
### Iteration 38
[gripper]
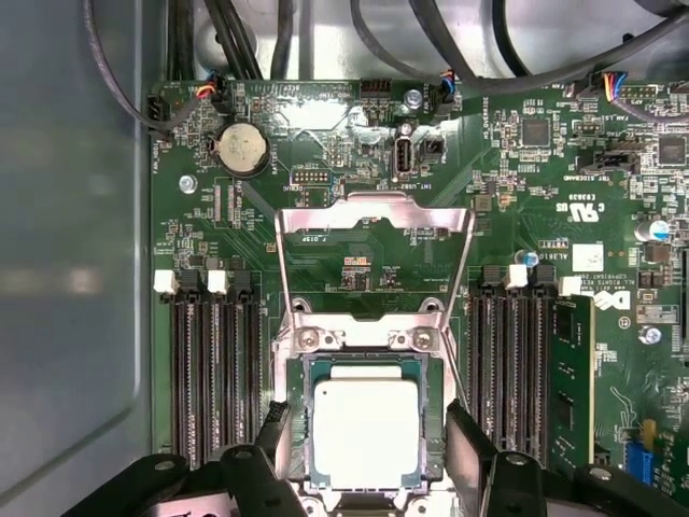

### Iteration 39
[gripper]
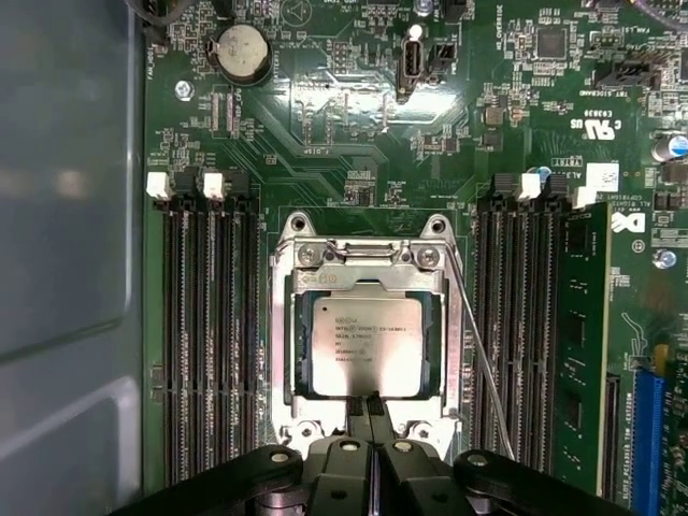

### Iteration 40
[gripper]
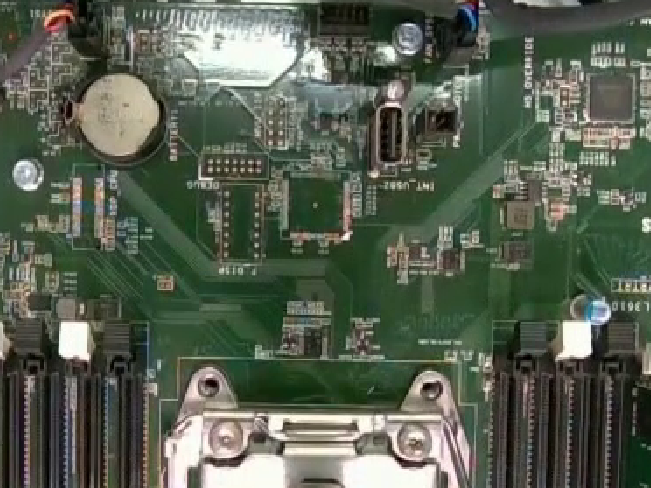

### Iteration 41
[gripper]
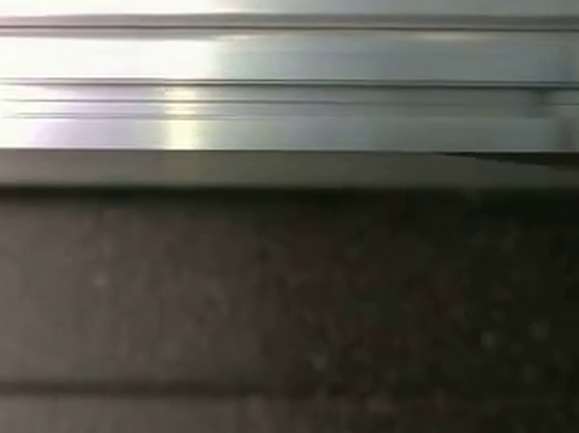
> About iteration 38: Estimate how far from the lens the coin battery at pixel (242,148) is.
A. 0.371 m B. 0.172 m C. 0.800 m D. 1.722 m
B. 0.172 m

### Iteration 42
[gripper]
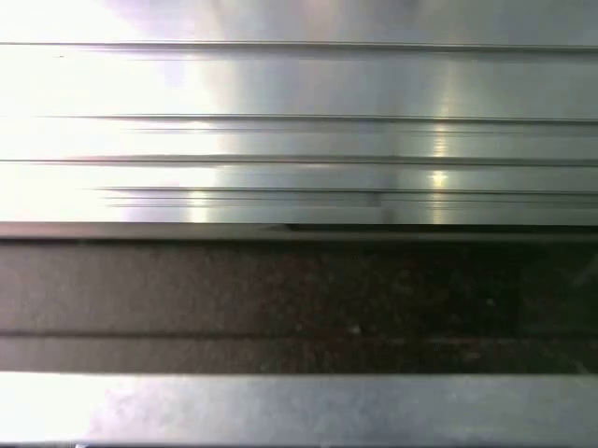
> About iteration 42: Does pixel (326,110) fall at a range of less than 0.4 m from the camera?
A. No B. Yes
B. Yes
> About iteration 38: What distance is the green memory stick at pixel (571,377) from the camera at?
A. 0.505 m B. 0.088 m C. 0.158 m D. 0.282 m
C. 0.158 m
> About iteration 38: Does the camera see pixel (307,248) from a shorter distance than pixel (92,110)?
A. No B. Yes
A. No
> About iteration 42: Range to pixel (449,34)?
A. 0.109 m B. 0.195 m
B. 0.195 m
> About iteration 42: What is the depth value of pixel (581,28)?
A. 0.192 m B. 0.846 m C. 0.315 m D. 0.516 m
A. 0.192 m
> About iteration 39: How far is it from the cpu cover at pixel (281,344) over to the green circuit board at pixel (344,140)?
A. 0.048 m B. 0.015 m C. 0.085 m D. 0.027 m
C. 0.085 m
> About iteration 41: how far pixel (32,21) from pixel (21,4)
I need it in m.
0.006 m
